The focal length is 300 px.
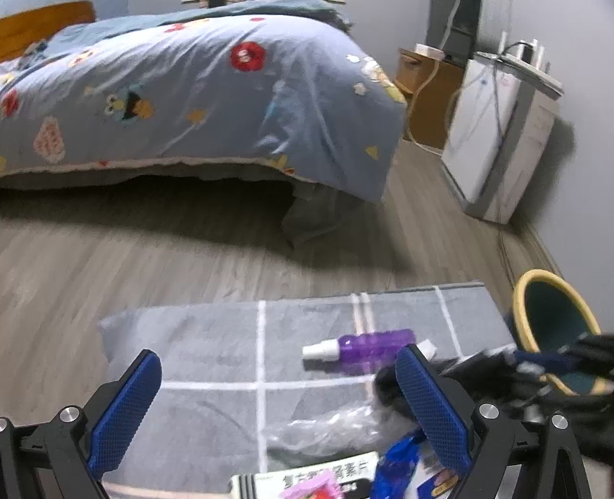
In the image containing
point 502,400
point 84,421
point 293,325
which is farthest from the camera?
point 293,325

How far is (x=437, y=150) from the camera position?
57.57 inches

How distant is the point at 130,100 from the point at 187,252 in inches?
16.71

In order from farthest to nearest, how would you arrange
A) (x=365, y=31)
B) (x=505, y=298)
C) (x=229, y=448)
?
(x=365, y=31), (x=505, y=298), (x=229, y=448)

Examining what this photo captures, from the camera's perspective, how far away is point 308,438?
0.22m

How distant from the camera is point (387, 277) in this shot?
725 millimetres

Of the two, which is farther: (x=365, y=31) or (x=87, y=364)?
(x=365, y=31)

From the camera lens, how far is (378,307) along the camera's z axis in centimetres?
36.4

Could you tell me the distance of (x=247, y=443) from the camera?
230 millimetres

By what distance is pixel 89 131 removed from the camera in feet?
1.95

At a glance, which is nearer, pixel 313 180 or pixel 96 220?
pixel 313 180

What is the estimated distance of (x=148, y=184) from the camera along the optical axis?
90.8 centimetres

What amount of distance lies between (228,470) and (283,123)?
1.937 ft

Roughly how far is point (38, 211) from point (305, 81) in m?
1.04

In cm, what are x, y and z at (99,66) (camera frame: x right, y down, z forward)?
(-51.9, -49.4, 51.3)

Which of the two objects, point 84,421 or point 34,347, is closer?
point 84,421

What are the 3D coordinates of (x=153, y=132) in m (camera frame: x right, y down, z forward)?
(-0.362, -0.292, 0.605)

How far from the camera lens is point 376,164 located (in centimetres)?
62.4

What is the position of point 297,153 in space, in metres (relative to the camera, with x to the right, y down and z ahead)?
(-0.017, -0.200, 0.589)

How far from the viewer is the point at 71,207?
30.88 inches

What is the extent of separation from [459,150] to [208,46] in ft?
3.33

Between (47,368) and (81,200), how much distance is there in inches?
25.43

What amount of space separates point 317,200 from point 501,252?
700 mm
